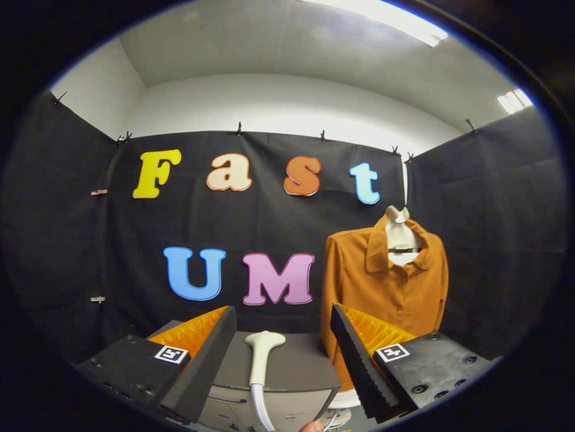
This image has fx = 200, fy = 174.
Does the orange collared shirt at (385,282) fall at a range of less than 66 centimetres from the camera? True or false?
true
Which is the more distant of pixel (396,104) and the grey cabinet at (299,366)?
Pixel (396,104), by depth.
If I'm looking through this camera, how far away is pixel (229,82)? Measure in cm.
Estimated at 111.5 centimetres.
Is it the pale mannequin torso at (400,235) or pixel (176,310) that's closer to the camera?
The pale mannequin torso at (400,235), I think.
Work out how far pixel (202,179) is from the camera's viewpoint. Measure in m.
The depth is 0.903 metres.
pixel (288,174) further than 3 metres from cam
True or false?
false
